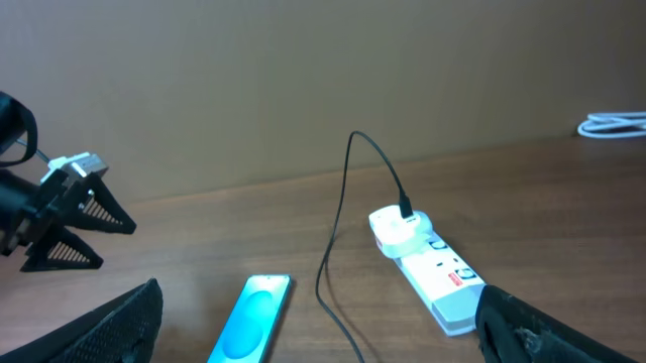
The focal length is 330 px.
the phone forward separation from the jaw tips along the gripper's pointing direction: 19 cm
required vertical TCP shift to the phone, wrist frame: Down by 26 cm
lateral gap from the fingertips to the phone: Left by 9 cm
